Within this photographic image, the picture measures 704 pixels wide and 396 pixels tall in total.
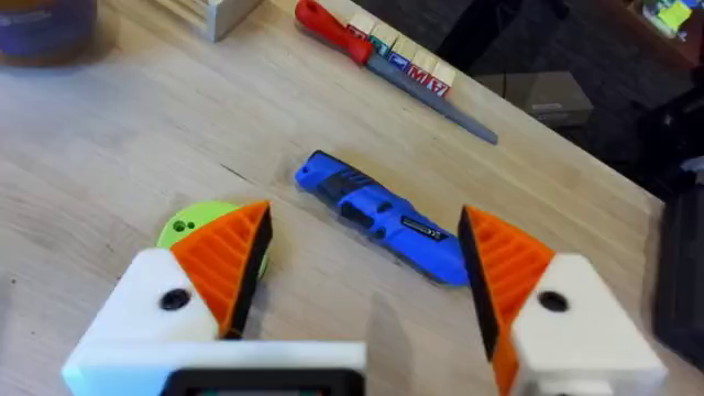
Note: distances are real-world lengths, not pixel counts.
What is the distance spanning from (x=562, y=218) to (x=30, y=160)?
575mm

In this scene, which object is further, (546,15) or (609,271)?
(546,15)

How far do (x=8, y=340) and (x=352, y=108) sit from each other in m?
0.372

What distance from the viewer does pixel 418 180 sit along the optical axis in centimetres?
46.7

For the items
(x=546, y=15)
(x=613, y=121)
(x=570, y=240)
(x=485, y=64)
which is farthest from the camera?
(x=546, y=15)

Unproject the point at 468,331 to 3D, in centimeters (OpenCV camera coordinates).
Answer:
(11.3, 14.2, 40.8)

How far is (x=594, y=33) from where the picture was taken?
2.609 m

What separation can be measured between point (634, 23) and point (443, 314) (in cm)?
115.3

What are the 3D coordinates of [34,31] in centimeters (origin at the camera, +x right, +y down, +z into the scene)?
(-26.0, -13.0, 32.4)

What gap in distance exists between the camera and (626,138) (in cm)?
222.5

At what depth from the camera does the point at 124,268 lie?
32.5 centimetres

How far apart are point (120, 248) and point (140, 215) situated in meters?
0.032

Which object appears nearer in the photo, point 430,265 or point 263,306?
point 263,306

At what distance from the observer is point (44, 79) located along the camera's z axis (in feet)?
1.204

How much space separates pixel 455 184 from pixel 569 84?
6.166 ft

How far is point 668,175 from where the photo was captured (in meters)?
1.821

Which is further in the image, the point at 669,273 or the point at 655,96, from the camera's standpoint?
the point at 655,96

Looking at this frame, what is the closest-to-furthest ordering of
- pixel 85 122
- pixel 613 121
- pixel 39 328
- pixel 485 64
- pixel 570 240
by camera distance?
pixel 39 328 < pixel 85 122 < pixel 570 240 < pixel 485 64 < pixel 613 121

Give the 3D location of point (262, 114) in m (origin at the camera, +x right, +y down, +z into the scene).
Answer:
(-0.101, -0.083, 0.431)

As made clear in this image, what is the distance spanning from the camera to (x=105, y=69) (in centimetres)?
39.2

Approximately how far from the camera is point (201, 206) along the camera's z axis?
350mm

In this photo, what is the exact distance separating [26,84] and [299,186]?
259 millimetres

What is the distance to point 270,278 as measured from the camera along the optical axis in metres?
0.362
